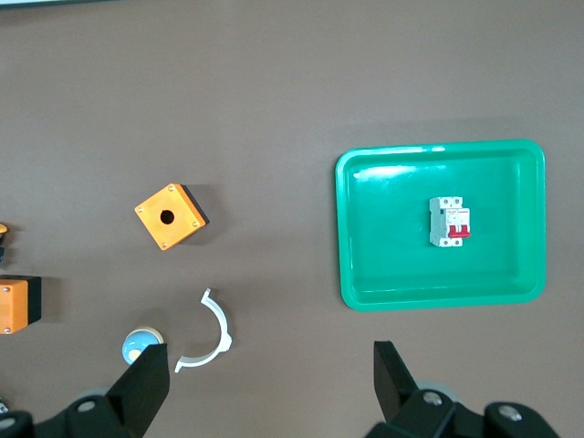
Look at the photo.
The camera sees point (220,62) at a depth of 57.6 centimeters.
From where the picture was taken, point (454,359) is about 60.9 centimeters away.
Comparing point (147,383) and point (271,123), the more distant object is point (271,123).
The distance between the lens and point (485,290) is 58.6 centimeters.
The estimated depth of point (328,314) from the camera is 60.6 centimeters.
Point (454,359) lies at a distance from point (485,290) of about 13.4 centimeters.
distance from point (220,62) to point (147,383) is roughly 55.4 centimeters
